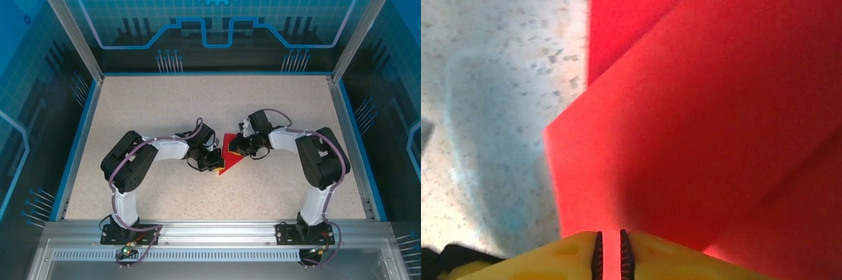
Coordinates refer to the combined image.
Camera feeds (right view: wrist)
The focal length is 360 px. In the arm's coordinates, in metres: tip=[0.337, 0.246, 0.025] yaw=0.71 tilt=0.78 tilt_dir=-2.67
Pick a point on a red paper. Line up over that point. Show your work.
Red paper: at (725, 102)
Spot straight below the gripper: (647, 225)
Offset right in the picture ≈ 0.020 m
Offset up in the picture ≈ 0.040 m
Picture right, in the arm's axes = (cos(yaw), sin(yaw)) = (cos(0.71), sin(0.71)) = (0.758, 0.652)
Picture up, in the arm's axes = (-sin(yaw), cos(yaw)) = (-0.652, 0.758)
Move = offset right * picture right + offset up * picture up = 0.020 * (0.758, 0.652) + 0.040 * (-0.652, 0.758) = (-0.011, 0.043) m
New position = tip + move = (0.337, 0.246) + (-0.011, 0.043) = (0.326, 0.289) m
Distance to move = sqrt((-0.011)^2 + 0.043^2) = 0.044 m
Lined up before moving (within 0.02 m)? 0.044 >= 0.02, so no
